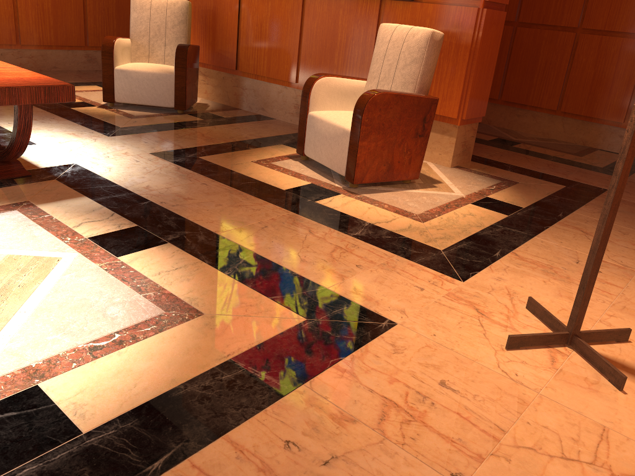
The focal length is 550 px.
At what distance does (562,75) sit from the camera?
215 inches

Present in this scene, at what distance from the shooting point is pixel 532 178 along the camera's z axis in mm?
4065

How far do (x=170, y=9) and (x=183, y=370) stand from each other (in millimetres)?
4287

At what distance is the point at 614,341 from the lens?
1.97 meters

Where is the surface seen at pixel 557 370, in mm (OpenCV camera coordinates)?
(769, 497, 1762)

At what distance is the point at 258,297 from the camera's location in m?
2.01

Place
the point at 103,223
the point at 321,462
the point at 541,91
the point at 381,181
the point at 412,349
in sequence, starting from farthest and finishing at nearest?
the point at 541,91 → the point at 381,181 → the point at 103,223 → the point at 412,349 → the point at 321,462

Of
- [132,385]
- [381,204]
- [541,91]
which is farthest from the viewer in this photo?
[541,91]

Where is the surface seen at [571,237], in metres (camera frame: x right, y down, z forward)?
(1.36, 0.11, 2.95)

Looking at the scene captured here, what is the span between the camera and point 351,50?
4424 mm

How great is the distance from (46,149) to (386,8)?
2.60 metres

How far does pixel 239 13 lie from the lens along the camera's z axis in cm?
521

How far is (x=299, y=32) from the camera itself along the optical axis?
4736mm

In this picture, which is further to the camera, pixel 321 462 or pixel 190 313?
pixel 190 313

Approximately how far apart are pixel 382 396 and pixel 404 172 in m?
2.11

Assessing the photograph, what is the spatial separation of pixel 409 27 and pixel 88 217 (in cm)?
225

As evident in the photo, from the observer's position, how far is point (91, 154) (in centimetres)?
348

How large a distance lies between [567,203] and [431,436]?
8.44ft

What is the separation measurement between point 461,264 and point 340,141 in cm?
124

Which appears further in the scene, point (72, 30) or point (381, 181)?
point (72, 30)

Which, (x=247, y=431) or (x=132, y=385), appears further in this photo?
(x=132, y=385)

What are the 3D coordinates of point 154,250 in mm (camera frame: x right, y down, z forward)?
(-678, 144, 2280)

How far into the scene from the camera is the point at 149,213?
2656 mm
